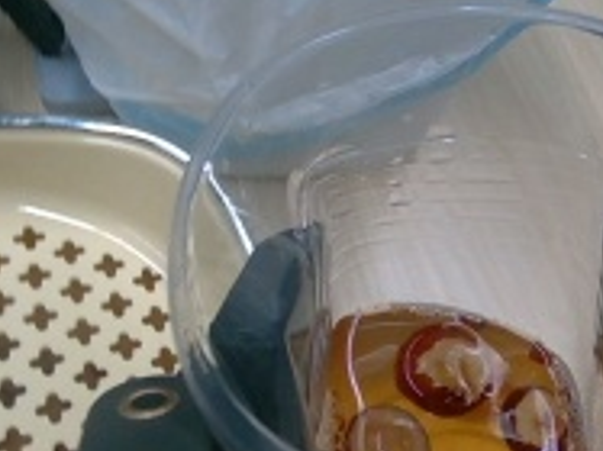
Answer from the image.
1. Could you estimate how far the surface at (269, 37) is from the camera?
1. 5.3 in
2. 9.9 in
2. 9.9 in
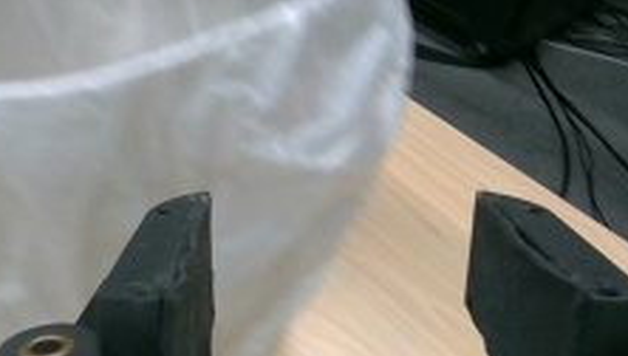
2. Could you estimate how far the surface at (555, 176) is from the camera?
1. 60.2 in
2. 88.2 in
1. 60.2 in
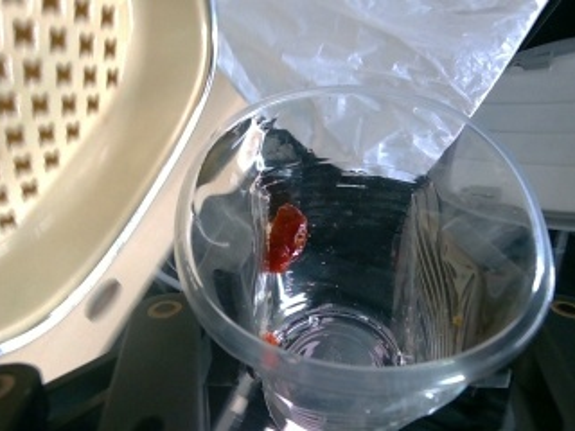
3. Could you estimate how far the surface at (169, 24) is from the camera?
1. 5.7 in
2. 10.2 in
1. 5.7 in
